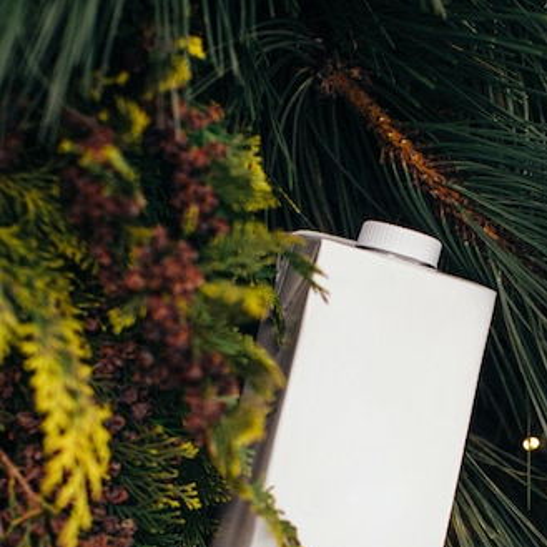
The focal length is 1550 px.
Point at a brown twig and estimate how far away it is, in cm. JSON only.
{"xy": [406, 150], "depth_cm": 61.4}
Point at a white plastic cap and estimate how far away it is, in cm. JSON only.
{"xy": [399, 241], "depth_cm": 58.8}
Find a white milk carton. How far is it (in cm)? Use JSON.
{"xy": [346, 501], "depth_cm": 58.2}
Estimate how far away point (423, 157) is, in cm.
61.6
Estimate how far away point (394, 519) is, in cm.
58.9
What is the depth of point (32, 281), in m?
0.523
